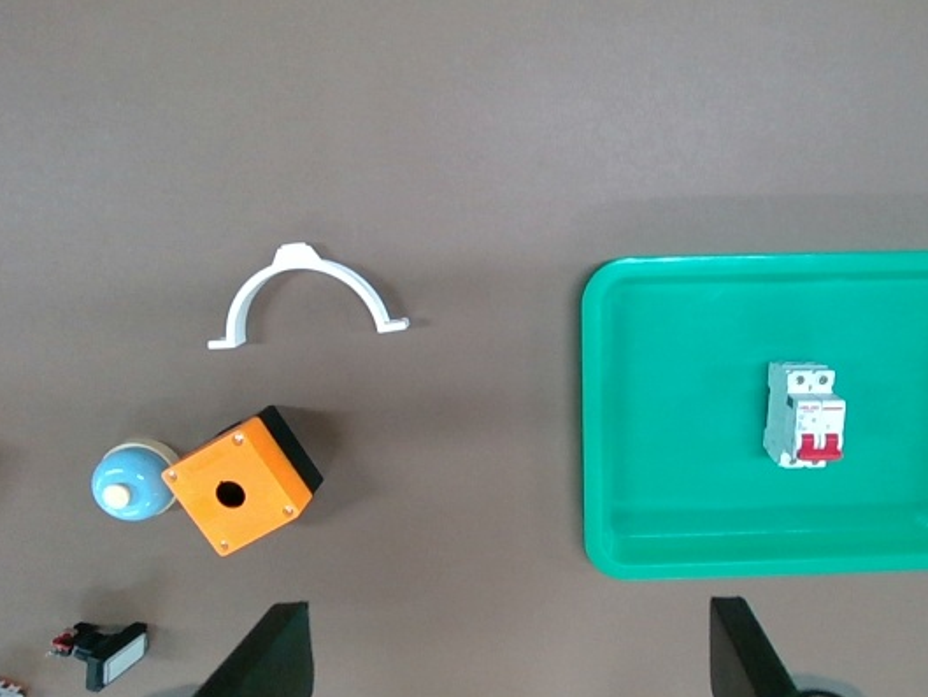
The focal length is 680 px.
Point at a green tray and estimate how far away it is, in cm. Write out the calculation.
Location: (692, 522)
Edges: (799, 255), (804, 573)
Apparent size = √((804 - 799)² + (573 - 255)²) = 318 px
True size ≈ 26.2 cm
Distance = focal length × true size / apparent size = 680 × 26.2 / 318 = 56.0 cm
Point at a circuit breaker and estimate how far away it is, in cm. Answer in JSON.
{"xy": [806, 416], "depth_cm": 48.8}
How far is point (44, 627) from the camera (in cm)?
58.9
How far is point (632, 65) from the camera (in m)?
0.488
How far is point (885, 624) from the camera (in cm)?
60.6
